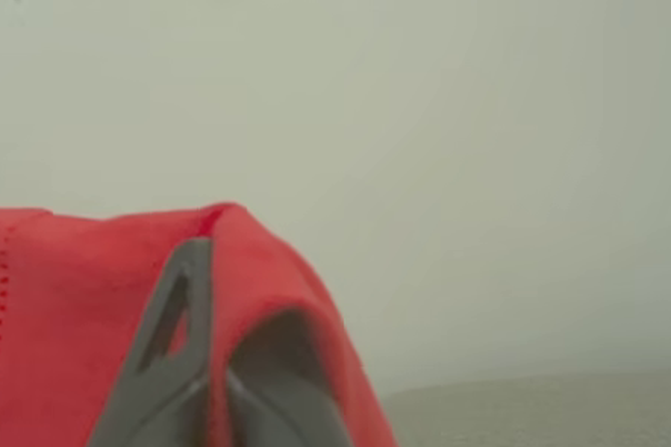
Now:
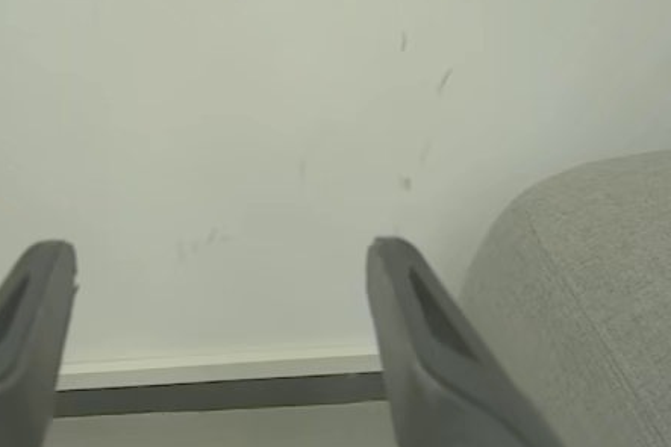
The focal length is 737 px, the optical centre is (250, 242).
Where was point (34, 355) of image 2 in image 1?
on the gripper
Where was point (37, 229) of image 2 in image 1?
out of view
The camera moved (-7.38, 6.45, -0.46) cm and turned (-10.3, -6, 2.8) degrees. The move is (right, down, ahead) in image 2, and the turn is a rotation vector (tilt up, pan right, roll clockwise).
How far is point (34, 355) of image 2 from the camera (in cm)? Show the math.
In image 1: it moves with the camera, so can't triangulate
Depth ≈ 8.6 cm
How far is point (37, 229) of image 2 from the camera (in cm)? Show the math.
In image 1: out of view, so can't triangulate
Depth ≈ 67.3 cm
